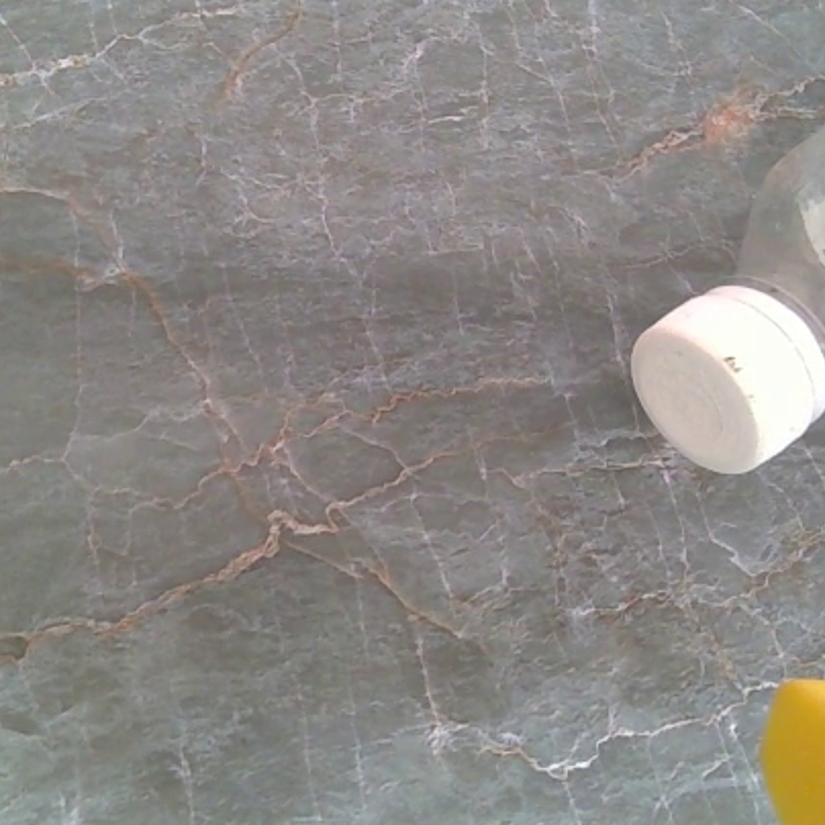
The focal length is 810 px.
Could you tell me the width of the white cap? 33 mm
